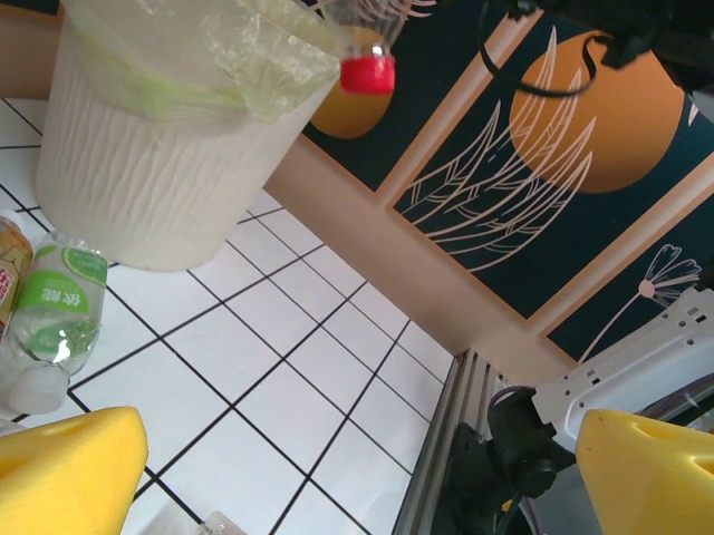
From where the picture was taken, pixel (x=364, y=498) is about 44.1 cm away.
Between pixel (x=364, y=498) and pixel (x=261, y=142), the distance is 36.8 cm.
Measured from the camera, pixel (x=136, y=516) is 31.6 cm away.
